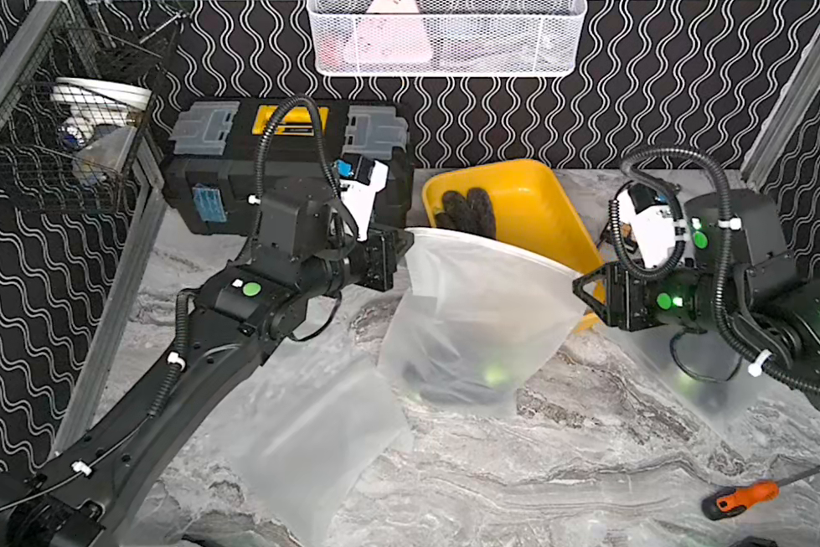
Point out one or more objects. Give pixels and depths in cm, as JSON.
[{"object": "pink triangular card", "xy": [391, 31], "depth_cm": 88.0}, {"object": "white wire basket", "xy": [372, 21], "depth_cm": 91.7}, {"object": "black wire basket", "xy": [72, 116], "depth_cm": 88.2}]
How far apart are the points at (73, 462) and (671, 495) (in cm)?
73.9
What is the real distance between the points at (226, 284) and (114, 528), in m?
0.21
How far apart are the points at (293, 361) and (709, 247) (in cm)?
65.8
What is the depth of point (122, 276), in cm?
114.3
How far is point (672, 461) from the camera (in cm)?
87.9
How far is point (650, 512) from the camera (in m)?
0.83
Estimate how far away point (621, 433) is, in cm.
90.5
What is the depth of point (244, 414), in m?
0.92
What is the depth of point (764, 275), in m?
0.50
